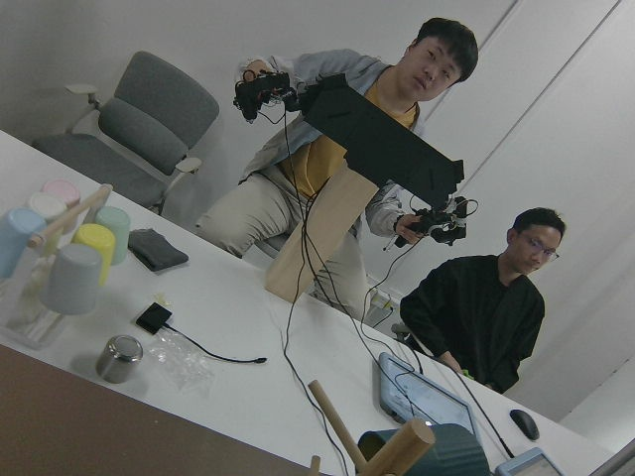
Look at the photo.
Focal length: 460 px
Compute the depth of the point at <484, 365> in camera coordinates. Measure in meters. Roughly is fine. Answer in a sentence. The depth at the point at <484, 365> is 2.0 metres.
Give an estimate of the distance between the point at <553, 125> and the point at <484, 365>. Measure in meters. Roughly is fine. Answer in a sentence. The direct distance between the point at <553, 125> and the point at <484, 365> works out to 1.3 metres.
Do you think the point at <185, 323> or the point at <88, 363> is closer to the camera? Answer in a sentence. Of the point at <185, 323> and the point at <88, 363>, the shallower in depth is the point at <88, 363>.
What depth would a depth sensor at the camera report for the point at <239, 382> in meters? Roughly is fine. Answer in a sentence. The camera sees the point at <239, 382> at a depth of 0.9 metres.
